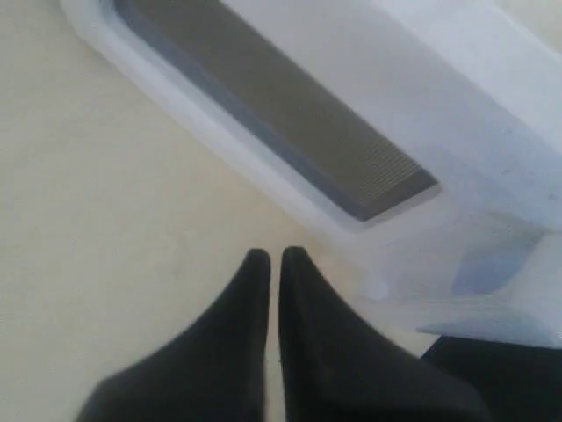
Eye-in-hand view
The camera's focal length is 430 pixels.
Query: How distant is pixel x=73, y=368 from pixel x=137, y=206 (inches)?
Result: Somewhere around 5.1 in.
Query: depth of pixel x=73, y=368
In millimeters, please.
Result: Depth: 321 mm.
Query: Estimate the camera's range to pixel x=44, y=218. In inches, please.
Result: Looks like 13.8 in.
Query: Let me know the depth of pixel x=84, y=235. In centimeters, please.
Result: 35.1 cm, roughly.
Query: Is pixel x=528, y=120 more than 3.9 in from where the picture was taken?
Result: Yes.
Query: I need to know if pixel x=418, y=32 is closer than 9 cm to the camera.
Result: No.
